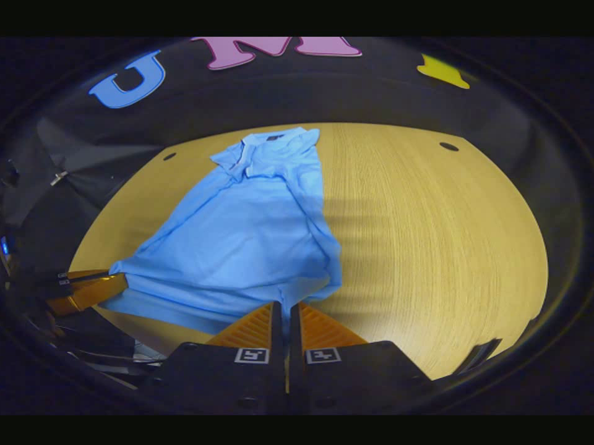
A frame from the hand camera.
From the lens, the spot at pixel column 301, row 146 is about 412 mm away.
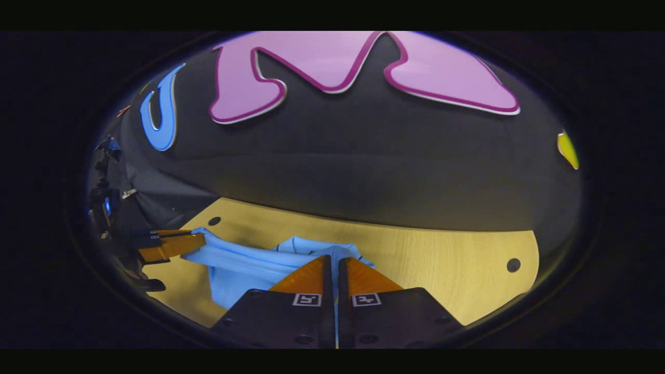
From the lens, the spot at pixel column 396, row 296 is about 64 mm away.
